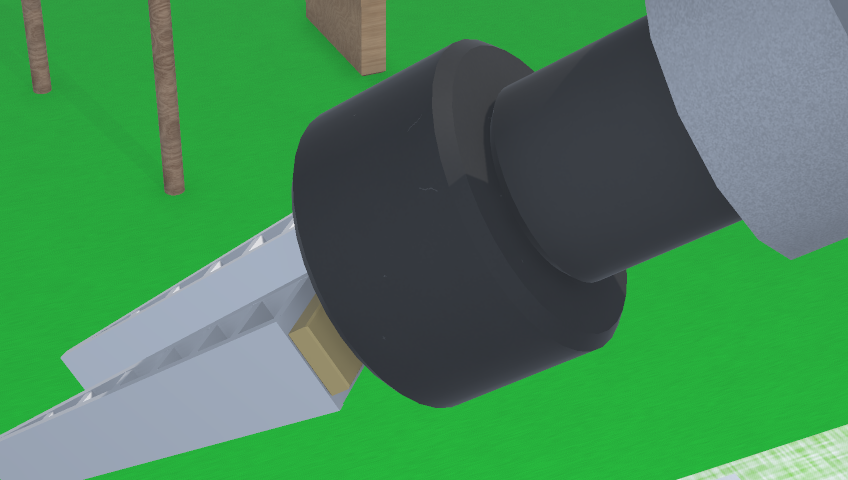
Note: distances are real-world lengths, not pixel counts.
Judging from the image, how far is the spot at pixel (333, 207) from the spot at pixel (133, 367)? A string stretched from the spot at pixel (333, 207) to the spot at pixel (133, 367) would measure 84 mm.
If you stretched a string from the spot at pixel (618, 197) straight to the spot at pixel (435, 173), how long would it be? Taking depth into account, the spot at pixel (618, 197) and the spot at pixel (435, 173) are 41 mm apart.
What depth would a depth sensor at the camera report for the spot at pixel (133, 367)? Relative to the camera, the spot at pixel (133, 367) sits at a depth of 410 mm.
